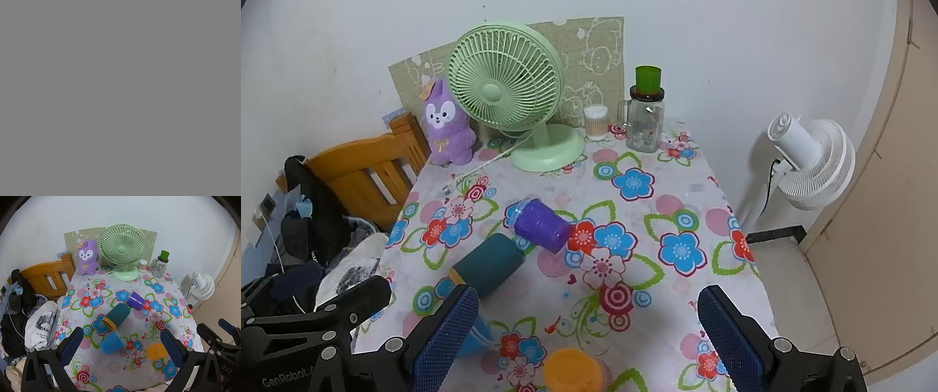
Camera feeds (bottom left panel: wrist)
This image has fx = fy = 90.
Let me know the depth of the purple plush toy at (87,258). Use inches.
Roughly 18.9 in
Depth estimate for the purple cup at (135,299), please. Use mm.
Roughly 390 mm
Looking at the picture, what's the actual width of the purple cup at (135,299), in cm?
Roughly 7.4 cm
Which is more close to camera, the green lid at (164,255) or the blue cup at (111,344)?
The blue cup
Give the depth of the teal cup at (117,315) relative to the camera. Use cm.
Roughly 34.6 cm
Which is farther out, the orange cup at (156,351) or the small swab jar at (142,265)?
The small swab jar
